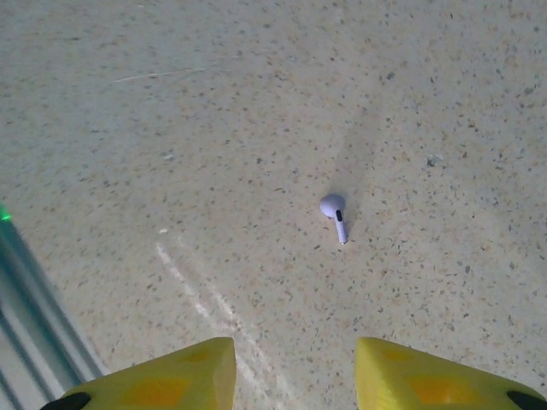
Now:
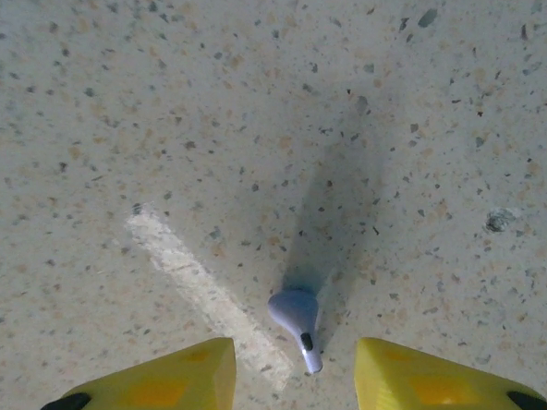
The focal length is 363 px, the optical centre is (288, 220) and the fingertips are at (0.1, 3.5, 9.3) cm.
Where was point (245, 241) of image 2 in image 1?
[309, 174]
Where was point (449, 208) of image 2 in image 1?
[408, 155]
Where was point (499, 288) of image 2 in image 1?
[438, 196]
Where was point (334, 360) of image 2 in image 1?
[354, 241]
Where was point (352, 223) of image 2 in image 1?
[361, 164]
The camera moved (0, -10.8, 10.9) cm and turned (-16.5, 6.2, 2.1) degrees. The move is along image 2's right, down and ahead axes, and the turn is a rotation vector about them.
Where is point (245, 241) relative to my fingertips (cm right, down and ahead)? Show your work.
In image 1: (309, 174)
Lens distortion: small
With the camera's turn undone = (309, 174) rotated by (16.5, -6.2, -2.1) degrees = (266, 60)
Shift in y = 60 − 241 = -181 px
Pixels from centre = 60 − 220 = -160 px
Depth = (focal length × move down − pixels from centre × move ahead) ÷ shift = (363 × (-10.8) − (-160) × 10.9) ÷ (-181) = (-3920.4 − (-1744)) ÷ (-181) = -2176.4 ÷ (-181) = 12.0 cm
Right of the camera = (x − centre x) × depth ÷ focal length = (245 − 288) × 12.0 ÷ 363 = -1.4 cm
Down from the camera = (y − centre y) × depth ÷ focal length = (241 − 220) × 12.0 ÷ 363 = 0.7 cm
From the fingertips = (right, down, depth) − fingertips = (-1.4, 0.7, 12.0) − (0.1, 3.5, 9.3) = (-1.5, -2.8, 2.7) cm
Between the fingers? no
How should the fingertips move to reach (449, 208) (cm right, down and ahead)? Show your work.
In image 1: (408, 155)
Lens distortion: small
With the camera's turn undone = (408, 155) rotated by (16.5, -6.2, -2.1) degrees = (371, 38)
Shift in y = 38 − 208 = -170 px
Pixels from centre = 38 − 220 = -182 px
Depth = (focal length × move down − pixels from centre × move ahead) ÷ shift = (363 × (-10.8) − (-182) × 10.9) ÷ (-170) = (-3920.4 − (-1983.8)) ÷ (-170) = -1936.6 ÷ (-170) = 11.4 cm
Right of the camera = (x − centre x) × depth ÷ focal length = (449 − 288) × 11.4 ÷ 363 = 5.1 cm
Down from the camera = (y − centre y) × depth ÷ focal length = (208 − 220) × 11.4 ÷ 363 = -0.4 cm
From the fingertips = (right, down, depth) − fingertips = (5.1, -0.4, 11.4) − (0.1, 3.5, 9.3) = (5.0, -3.9, 2.1) cm
Between the fingers? no
